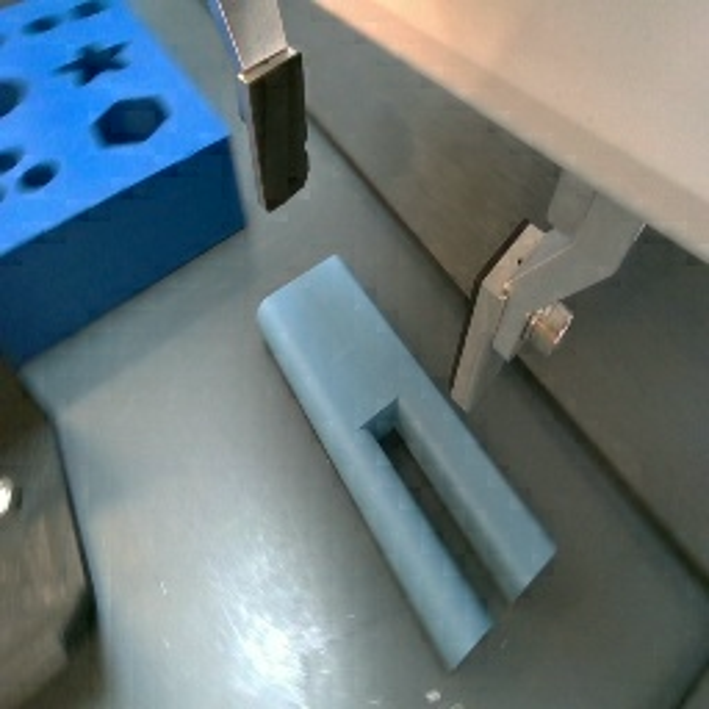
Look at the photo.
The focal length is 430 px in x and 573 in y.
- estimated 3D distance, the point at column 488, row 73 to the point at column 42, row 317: 24cm
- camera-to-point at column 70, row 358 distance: 23cm
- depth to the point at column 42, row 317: 22cm
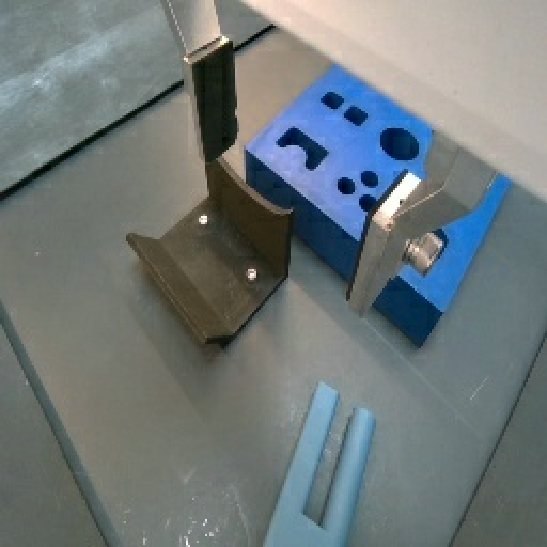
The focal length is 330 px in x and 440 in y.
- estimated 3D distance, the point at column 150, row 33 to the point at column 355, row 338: 41cm
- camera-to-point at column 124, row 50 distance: 44cm
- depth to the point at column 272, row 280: 33cm
